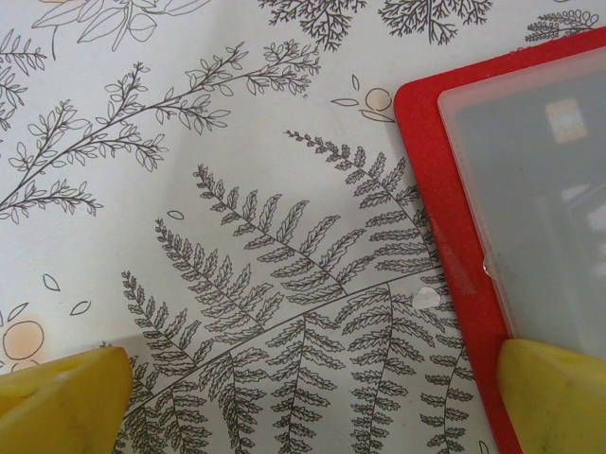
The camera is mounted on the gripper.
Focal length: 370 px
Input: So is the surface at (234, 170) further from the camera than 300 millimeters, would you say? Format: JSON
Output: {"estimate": false}
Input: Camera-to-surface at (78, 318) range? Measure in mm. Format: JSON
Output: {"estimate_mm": 107}
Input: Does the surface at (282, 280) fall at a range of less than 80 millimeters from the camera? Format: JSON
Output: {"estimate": false}
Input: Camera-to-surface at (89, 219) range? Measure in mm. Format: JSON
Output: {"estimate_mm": 110}
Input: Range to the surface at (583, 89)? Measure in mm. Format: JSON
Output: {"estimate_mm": 101}
